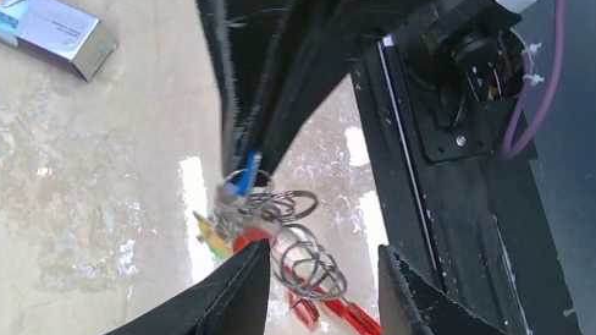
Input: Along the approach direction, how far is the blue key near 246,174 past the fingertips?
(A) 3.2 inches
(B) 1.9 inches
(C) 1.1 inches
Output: C
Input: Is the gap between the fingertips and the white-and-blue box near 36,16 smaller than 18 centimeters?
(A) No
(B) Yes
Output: A
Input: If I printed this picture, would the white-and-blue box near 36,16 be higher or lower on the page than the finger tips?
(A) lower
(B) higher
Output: B
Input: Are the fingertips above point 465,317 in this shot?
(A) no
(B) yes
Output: B
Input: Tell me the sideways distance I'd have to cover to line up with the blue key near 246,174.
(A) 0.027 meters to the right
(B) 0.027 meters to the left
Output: B
